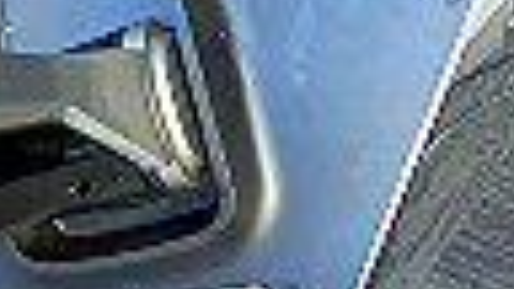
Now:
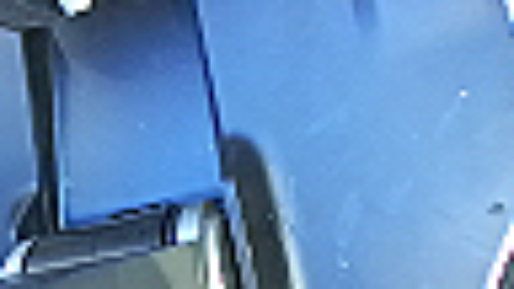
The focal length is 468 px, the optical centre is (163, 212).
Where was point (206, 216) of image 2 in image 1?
[153, 34]
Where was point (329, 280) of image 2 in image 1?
[285, 99]
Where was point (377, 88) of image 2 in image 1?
out of view
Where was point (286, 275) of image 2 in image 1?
[242, 99]
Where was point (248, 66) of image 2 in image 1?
out of view
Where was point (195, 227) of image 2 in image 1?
[140, 42]
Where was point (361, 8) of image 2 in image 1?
out of view
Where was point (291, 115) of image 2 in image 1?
out of view
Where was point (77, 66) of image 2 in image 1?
out of view
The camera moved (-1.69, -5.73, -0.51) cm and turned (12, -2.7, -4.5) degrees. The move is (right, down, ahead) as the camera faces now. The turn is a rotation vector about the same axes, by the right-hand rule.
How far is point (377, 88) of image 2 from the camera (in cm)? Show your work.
Same point in image 1: out of view, so can't triangulate
Depth by eye ≈ 36.3 cm
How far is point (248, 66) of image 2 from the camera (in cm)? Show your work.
Same point in image 1: out of view, so can't triangulate
Depth by eye ≈ 40.1 cm
